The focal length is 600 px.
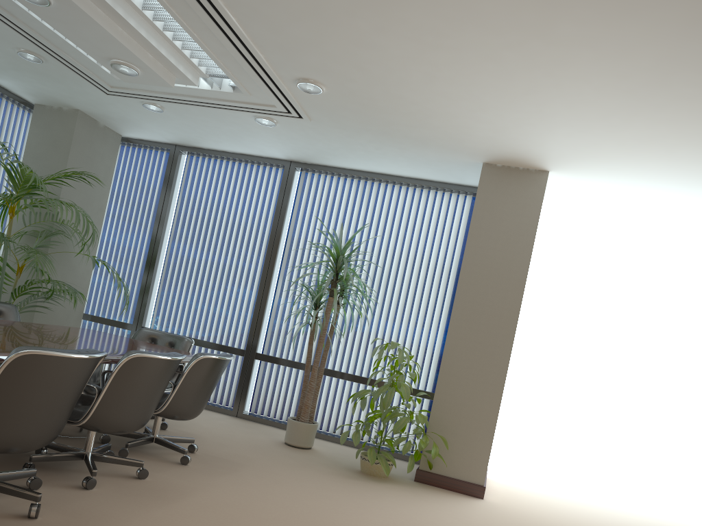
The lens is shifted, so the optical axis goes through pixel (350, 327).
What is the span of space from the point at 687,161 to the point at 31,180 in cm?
542

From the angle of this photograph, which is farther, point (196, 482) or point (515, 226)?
point (515, 226)

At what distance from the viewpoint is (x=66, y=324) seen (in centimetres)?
723

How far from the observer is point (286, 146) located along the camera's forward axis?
6462 mm

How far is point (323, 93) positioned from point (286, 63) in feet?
1.60

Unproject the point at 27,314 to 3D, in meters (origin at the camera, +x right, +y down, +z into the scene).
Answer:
(-3.61, -0.14, 6.73)

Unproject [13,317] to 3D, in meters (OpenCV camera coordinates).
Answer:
(-3.00, -0.09, 5.36)

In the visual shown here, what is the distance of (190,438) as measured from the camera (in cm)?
491

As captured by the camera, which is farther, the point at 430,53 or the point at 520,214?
the point at 520,214

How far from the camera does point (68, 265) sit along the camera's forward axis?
7057mm

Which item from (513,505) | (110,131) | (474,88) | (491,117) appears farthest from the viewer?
(110,131)

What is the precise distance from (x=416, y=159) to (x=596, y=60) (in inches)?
104

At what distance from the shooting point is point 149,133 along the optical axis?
7.12 m

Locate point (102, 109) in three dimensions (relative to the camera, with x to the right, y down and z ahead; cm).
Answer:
(-269, -236, 654)

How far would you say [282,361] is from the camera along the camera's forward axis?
6910 mm

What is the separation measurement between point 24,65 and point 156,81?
1.81 metres

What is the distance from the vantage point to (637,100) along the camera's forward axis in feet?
12.6

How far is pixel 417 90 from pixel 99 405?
3037 millimetres

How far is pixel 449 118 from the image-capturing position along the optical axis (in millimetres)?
4773

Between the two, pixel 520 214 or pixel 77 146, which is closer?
pixel 520 214

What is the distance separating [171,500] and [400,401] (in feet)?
11.3

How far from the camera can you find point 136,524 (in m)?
3.17

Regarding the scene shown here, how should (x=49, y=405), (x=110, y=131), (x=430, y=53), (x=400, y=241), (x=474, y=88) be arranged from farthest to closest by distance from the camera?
(x=110, y=131) → (x=400, y=241) → (x=474, y=88) → (x=430, y=53) → (x=49, y=405)
